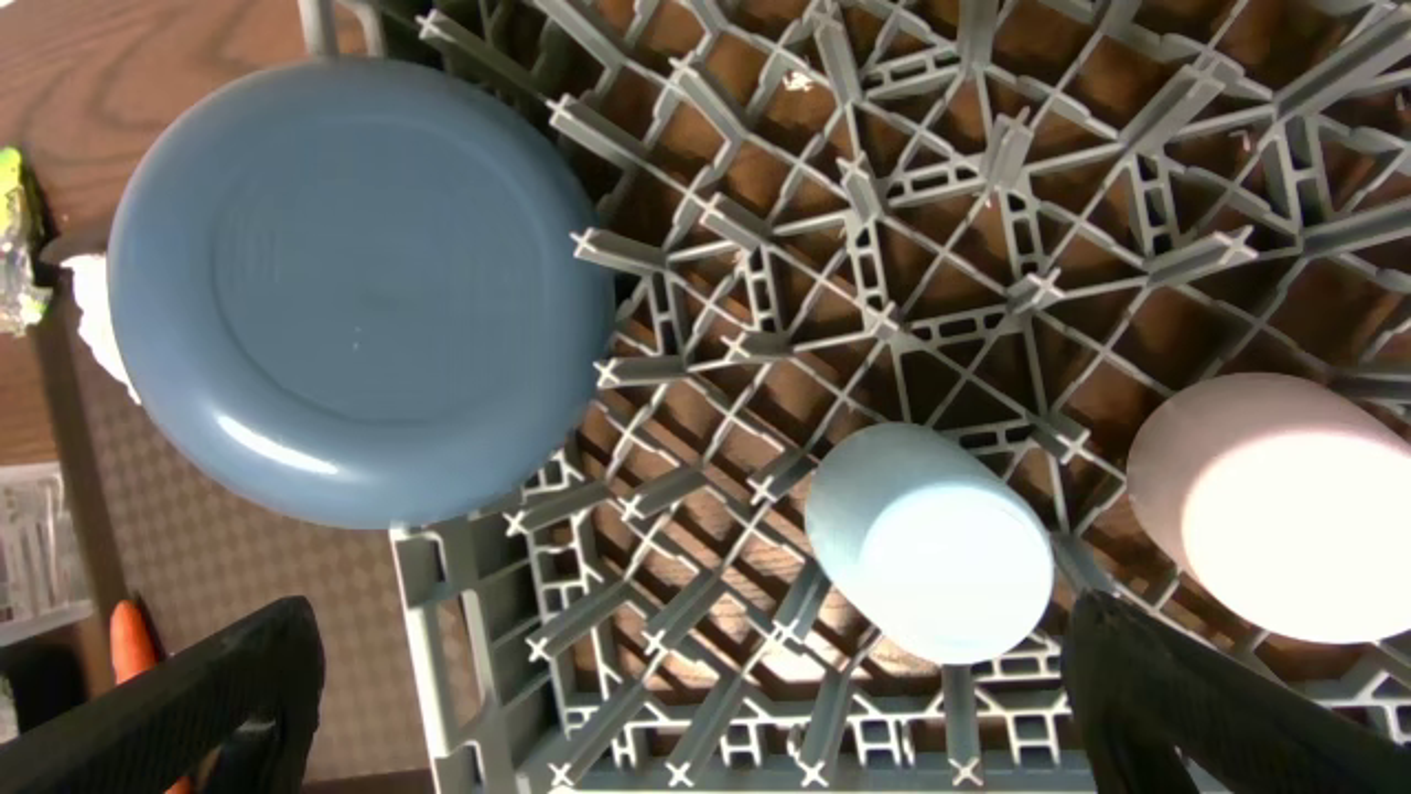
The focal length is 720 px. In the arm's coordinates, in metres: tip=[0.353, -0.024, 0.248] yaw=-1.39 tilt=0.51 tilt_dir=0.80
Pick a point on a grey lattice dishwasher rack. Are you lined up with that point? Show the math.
Grey lattice dishwasher rack: at (1290, 223)
Spot straight below the gripper: (844, 483)
Offset right in the picture ≈ 0.158 m
Offset up in the picture ≈ 0.096 m
Picture right, in the arm's axes = (cos(yaw), sin(yaw)) = (cos(-1.39), sin(-1.39)) = (0.180, -0.984)
Picture up, in the arm's axes = (-sin(yaw), cos(yaw)) = (0.984, 0.180)
Move = offset right × picture right + offset up × picture up = 0.158 × (0.180, -0.984) + 0.096 × (0.984, 0.180) = (0.123, -0.138) m
Target = tip + move = (0.353, -0.024) + (0.123, -0.138) = (0.476, -0.162) m
Distance to move = √(0.123² + (-0.138)²) = 0.185 m
Lined up (within 0.02 m)? 0.185 ≥ 0.02, so no
